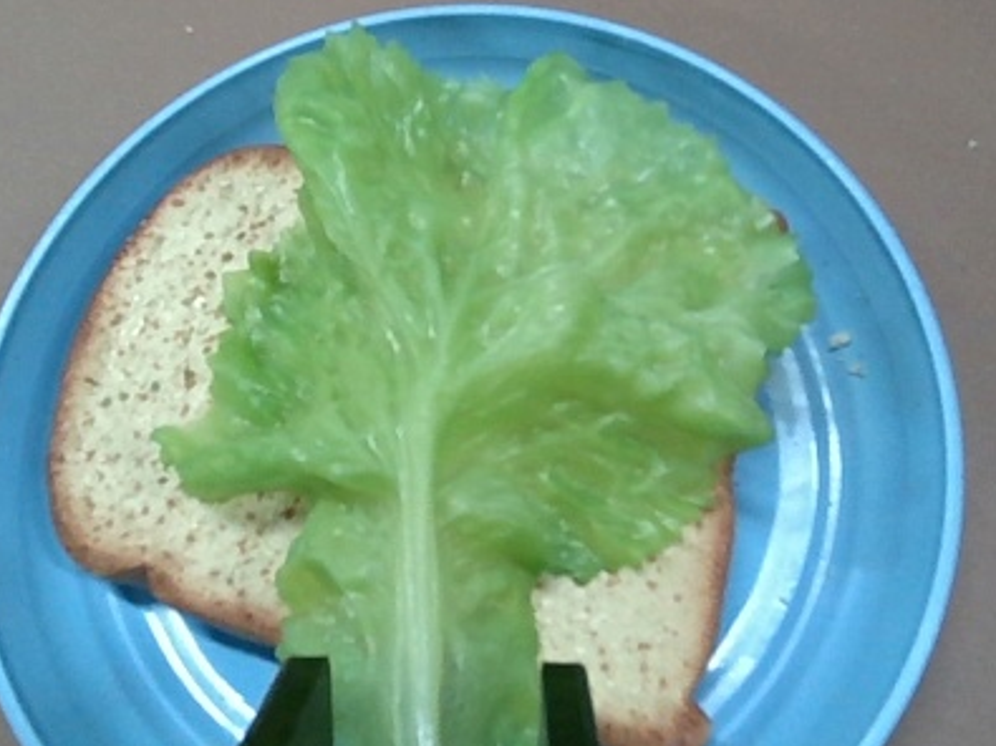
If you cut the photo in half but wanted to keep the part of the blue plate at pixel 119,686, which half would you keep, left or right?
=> left
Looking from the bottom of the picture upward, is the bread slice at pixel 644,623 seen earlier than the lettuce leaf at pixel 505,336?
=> yes
